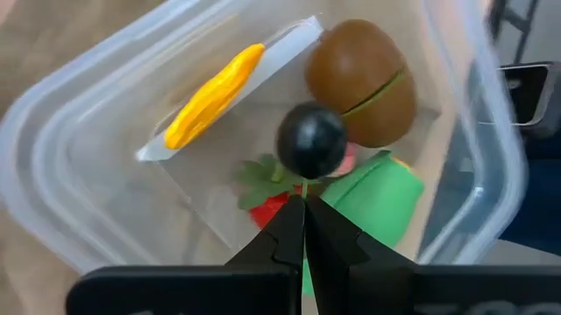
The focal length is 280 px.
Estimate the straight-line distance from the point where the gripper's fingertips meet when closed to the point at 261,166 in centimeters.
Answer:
5.1

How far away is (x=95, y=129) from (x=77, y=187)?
2.7cm

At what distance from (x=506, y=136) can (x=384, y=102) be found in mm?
73

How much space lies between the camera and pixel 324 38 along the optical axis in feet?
0.464

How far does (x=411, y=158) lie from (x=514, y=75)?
9.5cm

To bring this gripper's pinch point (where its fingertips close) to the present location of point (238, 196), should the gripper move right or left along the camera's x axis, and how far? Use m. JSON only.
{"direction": "left", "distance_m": 0.034}

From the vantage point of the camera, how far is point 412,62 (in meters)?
0.198

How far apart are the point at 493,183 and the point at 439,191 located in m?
0.066

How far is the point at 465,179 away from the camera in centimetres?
24.2

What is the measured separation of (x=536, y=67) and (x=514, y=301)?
0.751 ft

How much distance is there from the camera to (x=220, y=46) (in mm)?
144

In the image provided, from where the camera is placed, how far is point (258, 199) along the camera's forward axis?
14.2cm

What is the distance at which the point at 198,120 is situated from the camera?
13.2 centimetres

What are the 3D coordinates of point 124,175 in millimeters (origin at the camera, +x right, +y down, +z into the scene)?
(-75, 7, 134)

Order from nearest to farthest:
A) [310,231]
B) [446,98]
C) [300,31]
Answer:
[310,231]
[300,31]
[446,98]

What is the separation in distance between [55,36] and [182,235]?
108mm

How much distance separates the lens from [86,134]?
5.00 inches

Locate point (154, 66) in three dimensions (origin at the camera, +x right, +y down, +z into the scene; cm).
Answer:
(-6.2, -4.5, 13.6)

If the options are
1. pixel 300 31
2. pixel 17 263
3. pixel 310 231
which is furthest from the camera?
pixel 300 31

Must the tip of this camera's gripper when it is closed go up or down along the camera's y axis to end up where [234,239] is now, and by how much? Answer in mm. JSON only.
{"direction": "down", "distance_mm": 27}

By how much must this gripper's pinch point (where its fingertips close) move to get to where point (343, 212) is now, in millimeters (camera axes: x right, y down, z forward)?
(22, 9, 41)

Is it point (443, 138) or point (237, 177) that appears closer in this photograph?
point (237, 177)

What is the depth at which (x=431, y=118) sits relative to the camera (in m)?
0.210

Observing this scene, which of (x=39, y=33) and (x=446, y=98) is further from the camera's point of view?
(x=446, y=98)

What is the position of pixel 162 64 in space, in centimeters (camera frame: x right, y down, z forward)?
(-5.8, -4.7, 13.7)

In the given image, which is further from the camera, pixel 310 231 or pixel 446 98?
pixel 446 98

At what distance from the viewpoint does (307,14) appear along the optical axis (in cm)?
15.6
